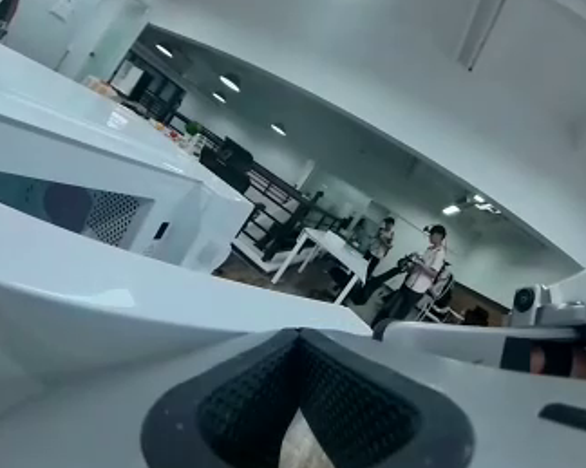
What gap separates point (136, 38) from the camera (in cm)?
371.6

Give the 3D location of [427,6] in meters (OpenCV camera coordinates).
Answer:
(1.453, -2.388, 2.117)

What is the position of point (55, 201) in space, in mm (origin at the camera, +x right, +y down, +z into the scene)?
(-306, -33, 286)

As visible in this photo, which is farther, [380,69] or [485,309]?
[485,309]

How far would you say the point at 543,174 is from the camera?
2398 mm

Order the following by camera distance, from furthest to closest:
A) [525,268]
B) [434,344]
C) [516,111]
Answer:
[525,268] → [516,111] → [434,344]

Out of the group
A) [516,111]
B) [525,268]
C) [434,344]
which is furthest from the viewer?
[525,268]

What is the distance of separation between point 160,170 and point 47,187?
0.728 feet

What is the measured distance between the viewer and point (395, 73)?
2741mm

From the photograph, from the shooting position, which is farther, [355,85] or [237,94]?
[237,94]

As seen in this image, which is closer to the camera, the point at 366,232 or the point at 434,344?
the point at 434,344

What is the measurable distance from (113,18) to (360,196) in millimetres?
5625

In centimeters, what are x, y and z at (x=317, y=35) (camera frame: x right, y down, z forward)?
(30.9, -253.1, 292.3)

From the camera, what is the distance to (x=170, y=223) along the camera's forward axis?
280 millimetres

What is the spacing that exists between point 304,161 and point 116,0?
448.6 cm

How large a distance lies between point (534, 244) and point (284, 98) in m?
5.162

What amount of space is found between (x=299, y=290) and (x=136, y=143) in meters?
3.196

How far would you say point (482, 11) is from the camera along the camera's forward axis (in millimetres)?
1683

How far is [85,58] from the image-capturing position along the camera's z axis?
3.596m

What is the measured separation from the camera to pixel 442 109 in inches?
104.64

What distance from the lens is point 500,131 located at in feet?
8.165

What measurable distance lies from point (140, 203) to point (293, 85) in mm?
3465

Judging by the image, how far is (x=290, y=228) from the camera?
10.772 ft
